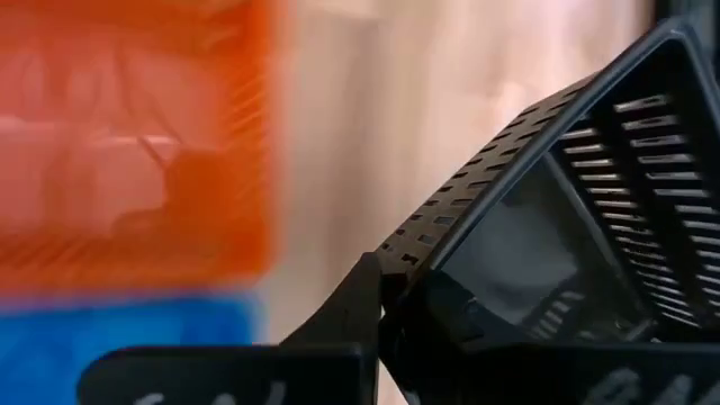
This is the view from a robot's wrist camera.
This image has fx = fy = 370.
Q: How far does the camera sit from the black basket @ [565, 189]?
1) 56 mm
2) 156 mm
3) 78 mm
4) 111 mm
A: 2) 156 mm
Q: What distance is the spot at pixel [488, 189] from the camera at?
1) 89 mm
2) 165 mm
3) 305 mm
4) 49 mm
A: 1) 89 mm
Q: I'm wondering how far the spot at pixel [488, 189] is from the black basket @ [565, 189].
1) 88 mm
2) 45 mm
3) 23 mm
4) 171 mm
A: 1) 88 mm
